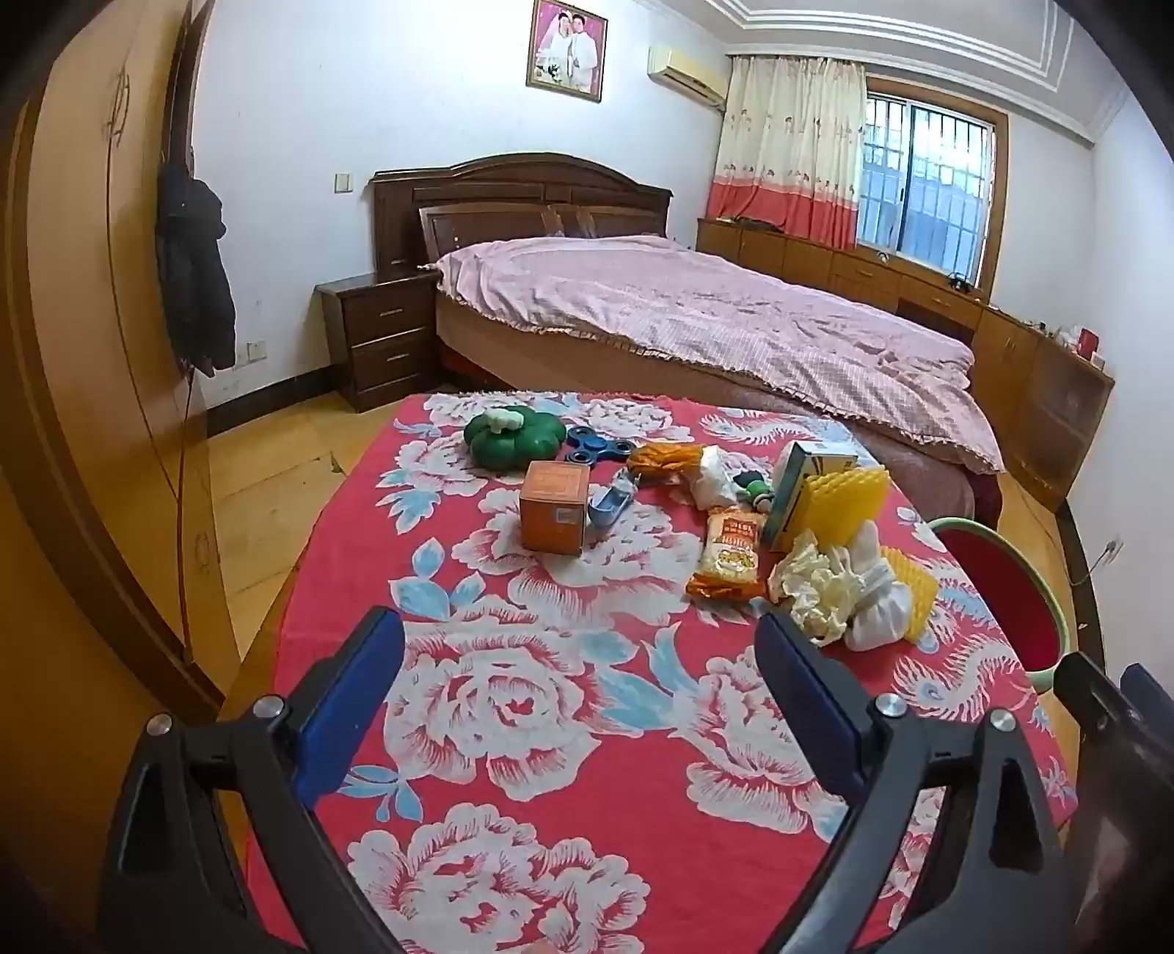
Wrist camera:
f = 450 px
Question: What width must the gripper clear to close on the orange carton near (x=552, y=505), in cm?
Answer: 4.4

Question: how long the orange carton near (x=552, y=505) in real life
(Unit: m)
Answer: 0.065

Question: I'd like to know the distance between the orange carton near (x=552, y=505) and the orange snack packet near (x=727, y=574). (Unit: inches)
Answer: 4.8

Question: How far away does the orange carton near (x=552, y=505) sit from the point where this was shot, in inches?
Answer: 11.6

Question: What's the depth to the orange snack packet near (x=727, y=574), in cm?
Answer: 27.7

